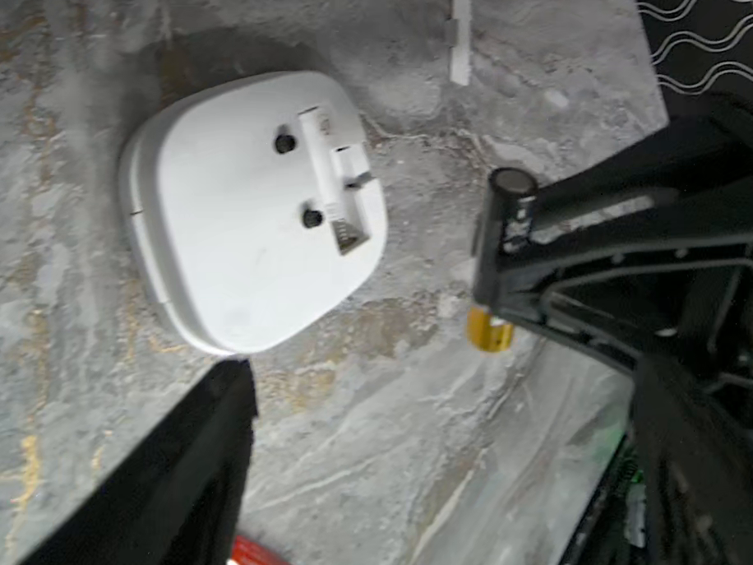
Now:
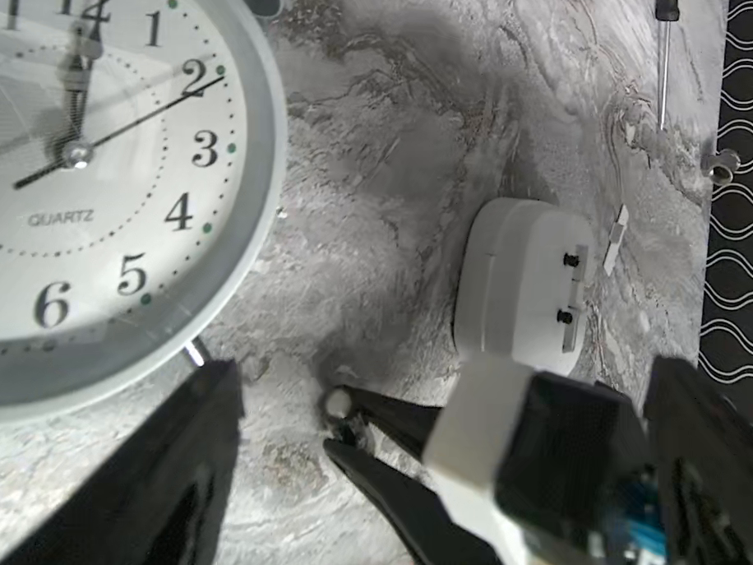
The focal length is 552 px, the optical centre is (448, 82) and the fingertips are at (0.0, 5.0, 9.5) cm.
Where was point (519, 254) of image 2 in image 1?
[157, 195]
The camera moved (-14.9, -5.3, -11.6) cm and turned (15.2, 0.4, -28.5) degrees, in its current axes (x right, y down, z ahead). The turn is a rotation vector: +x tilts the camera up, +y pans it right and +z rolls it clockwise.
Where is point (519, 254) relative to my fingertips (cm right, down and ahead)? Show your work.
In image 1: (157, 195)
Lens distortion: small
Without the rotation = (157, 195) rotated by (-15.2, -0.4, 28.5) degrees = (79, 184)
Shift in x = 79 - 519 = -440 px
Pixels from centre = 79 - 448 = -369 px
Depth = (focal length × move right - pixels from centre × move ahead) / shift = (552 × (-14.9) - (-369) × (-11.6)) / (-440) = (-8224.8 - 4280.4) / (-440) = -12505.2 / (-440) = 28.4 cm
Right of the camera ≈ 3.6 cm
Down from the camera ≈ 8.3 cm
Offset = (right, down, depth) - fingertips = (3.6, 8.3, 28.4) - (0.0, 5.0, 9.5) = (3.6, 3.3, 18.9) cm
Would the fingertips close on that exact spot? no
